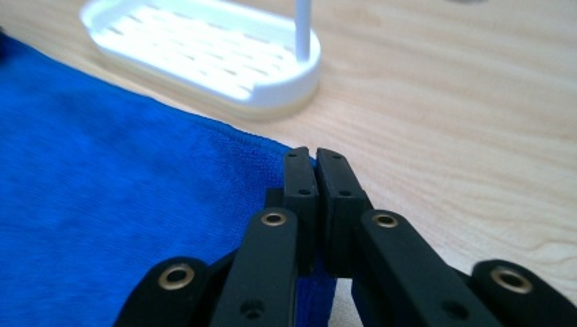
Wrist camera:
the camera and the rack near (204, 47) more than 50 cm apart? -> nope
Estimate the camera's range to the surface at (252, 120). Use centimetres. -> 16.7 cm
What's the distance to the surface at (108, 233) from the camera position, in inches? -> 4.4 in
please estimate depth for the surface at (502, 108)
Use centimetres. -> 17.0 cm
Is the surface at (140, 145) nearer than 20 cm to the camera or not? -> yep
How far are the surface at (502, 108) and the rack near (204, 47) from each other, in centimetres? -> 18.4 cm
